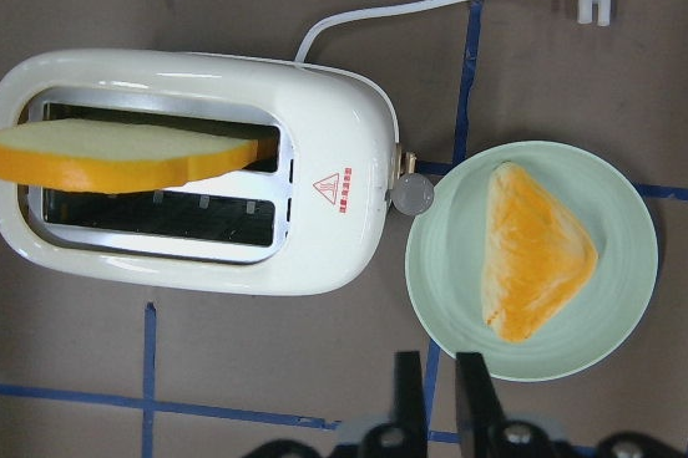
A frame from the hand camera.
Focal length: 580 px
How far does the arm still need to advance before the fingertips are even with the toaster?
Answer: Estimated 16.1 cm.
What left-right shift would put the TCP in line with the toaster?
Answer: That's 7.0 cm to the left.
